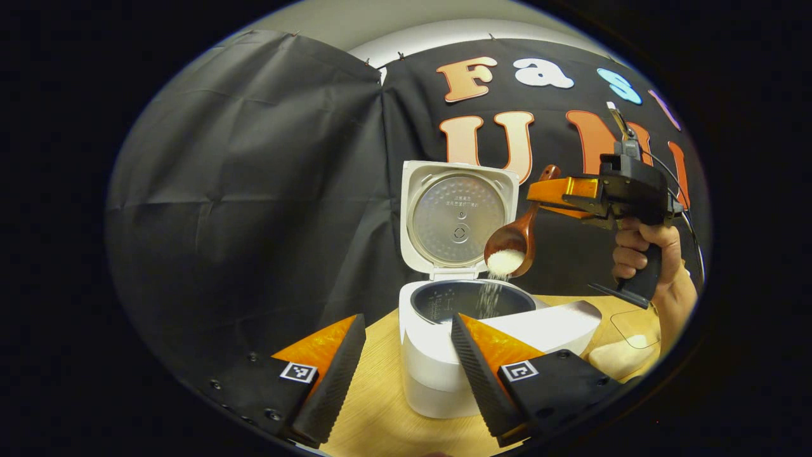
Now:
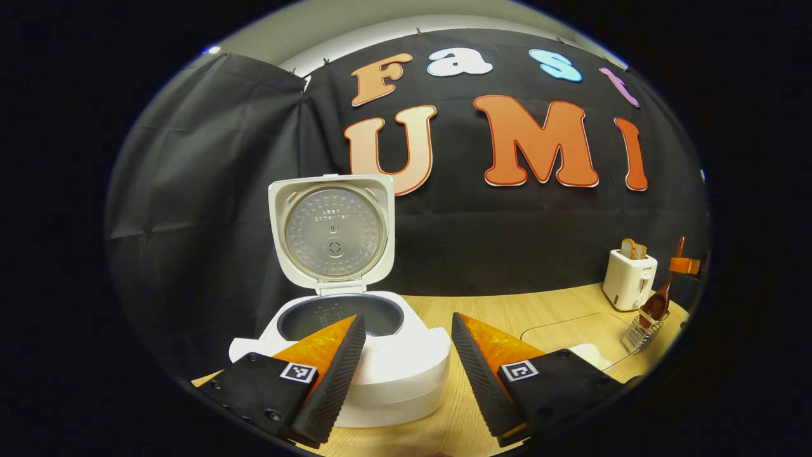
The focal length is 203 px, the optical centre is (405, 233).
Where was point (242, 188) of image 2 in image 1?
[330, 168]
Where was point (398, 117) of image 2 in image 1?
[497, 118]
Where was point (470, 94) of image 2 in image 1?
[561, 107]
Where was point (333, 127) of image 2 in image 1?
[423, 120]
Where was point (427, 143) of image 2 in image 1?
[527, 147]
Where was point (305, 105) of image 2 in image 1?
[388, 95]
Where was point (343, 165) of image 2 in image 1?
[436, 157]
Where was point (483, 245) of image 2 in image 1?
[566, 247]
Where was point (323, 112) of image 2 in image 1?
[409, 104]
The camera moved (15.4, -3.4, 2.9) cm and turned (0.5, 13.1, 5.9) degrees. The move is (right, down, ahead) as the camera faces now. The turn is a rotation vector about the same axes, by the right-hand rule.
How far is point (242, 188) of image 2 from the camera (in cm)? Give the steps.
Same point in image 1: (330, 168)
Lens distortion: too large to triangulate
Estimated depth: about 52.1 cm
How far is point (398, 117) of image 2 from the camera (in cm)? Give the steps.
Same point in image 1: (497, 118)
Lens distortion: too large to triangulate
Estimated depth: about 53.7 cm
